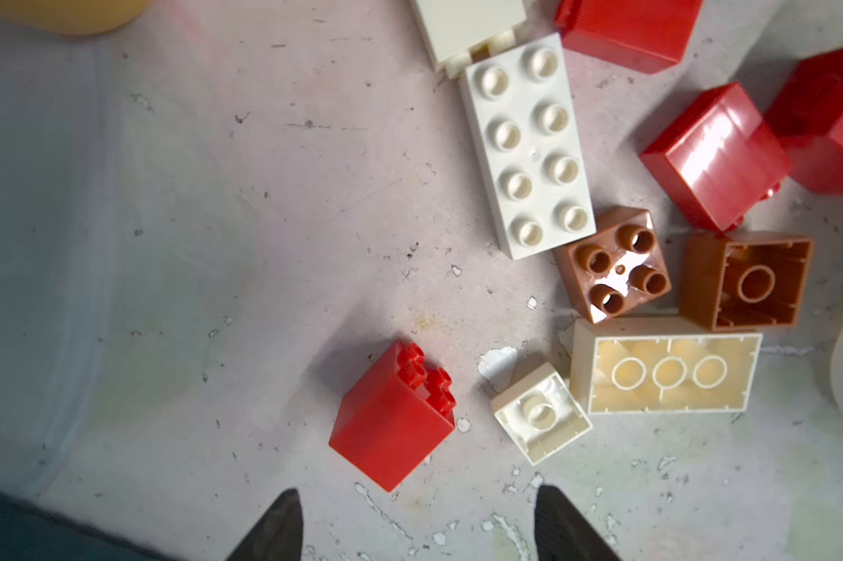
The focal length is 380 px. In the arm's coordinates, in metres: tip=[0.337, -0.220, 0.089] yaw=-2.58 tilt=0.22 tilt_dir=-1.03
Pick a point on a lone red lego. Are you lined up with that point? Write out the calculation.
Lone red lego: pixel (391, 425)
Going straight down, the gripper lands at: (419, 387)
Offset right in the image: about -0.011 m
Offset up in the image: about -0.013 m
Image right, in the arm's axes = (cos(yaw), sin(yaw)) = (cos(-2.58), sin(-2.58)) = (-0.846, -0.533)
Image up, in the arm's axes = (-sin(yaw), cos(yaw)) = (0.533, -0.846)
Move = offset right * image right + offset up * image up = -0.011 * (-0.846, -0.533) + (-0.013) * (0.533, -0.846) = (0.002, 0.017) m
New position = tip + move = (0.337, -0.220) + (0.002, 0.017) = (0.339, -0.203) m
Distance to move = sqrt(0.002^2 + 0.017^2) = 0.017 m
Lined up (within 0.02 m)? 0.017 < 0.02, so yes
